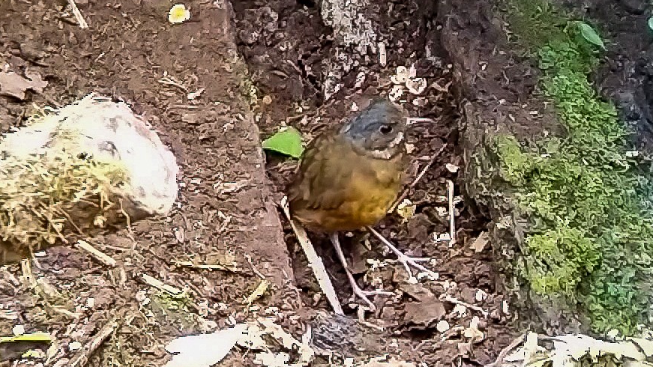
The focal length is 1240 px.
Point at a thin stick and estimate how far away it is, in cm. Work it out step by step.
Position in the image: (314, 262)
Edges: (282, 200), (342, 314)
Apparent size = √((342 - 282)² + (314 - 200)²) = 129 px
Physical size ≈ 11.3 cm
Depth = focal length × physical size / apparent size = 1240 × 11.3 / 129 = 108.6 cm
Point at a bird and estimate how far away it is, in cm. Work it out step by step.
Position in the image: (354, 180)
Edges: (354, 294), (375, 97)
Apparent size = √((375 - 354)² + (294 - 97)²) = 198 px
Physical size ≈ 16.8 cm
Depth = focal length × physical size / apparent size = 1240 × 16.8 / 198 = 105.2 cm
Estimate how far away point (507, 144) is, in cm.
106.3
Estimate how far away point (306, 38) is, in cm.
106.6
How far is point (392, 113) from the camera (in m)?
1.049
